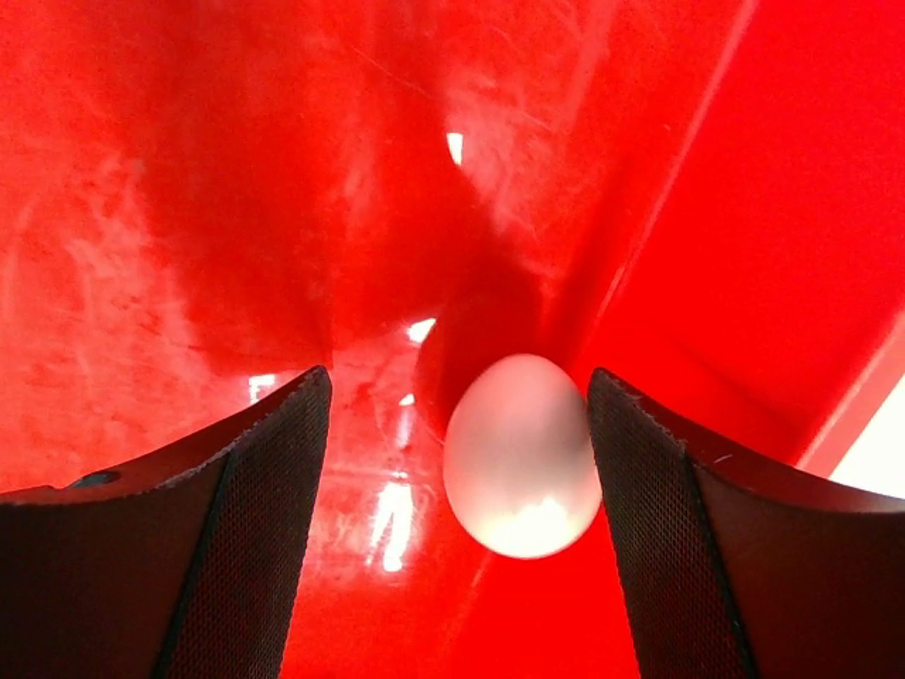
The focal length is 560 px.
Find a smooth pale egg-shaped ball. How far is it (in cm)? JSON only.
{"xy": [519, 456], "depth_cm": 14.3}
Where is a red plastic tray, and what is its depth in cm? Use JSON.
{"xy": [212, 184], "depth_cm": 12.9}
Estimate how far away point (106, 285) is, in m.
0.132
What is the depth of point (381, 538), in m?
0.194
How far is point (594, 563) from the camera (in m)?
0.169
